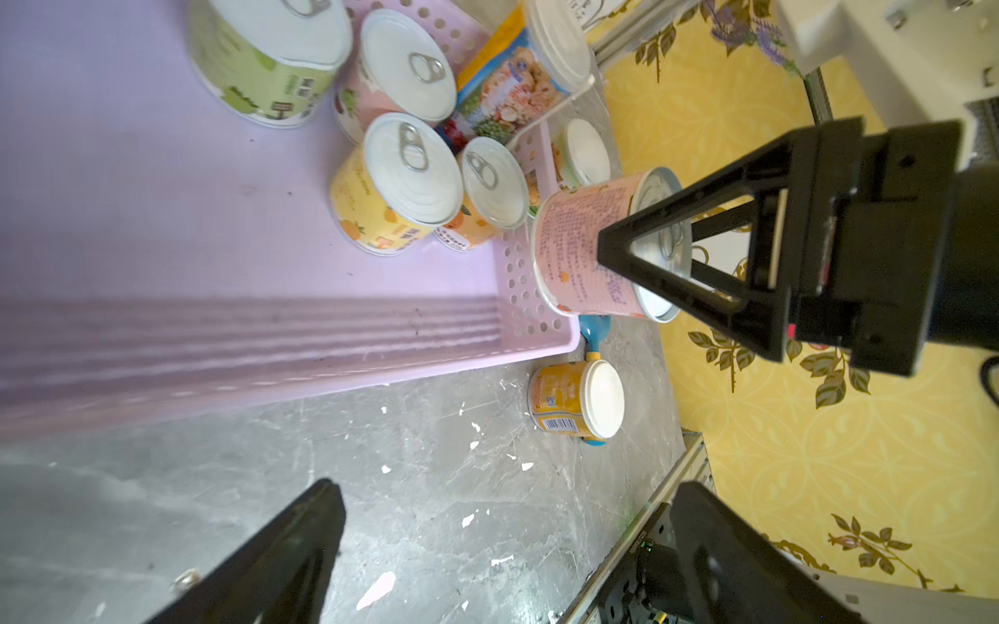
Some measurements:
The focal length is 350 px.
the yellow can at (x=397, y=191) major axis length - 93 mm.
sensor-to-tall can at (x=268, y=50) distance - 186 mm.
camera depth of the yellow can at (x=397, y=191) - 223 mm.
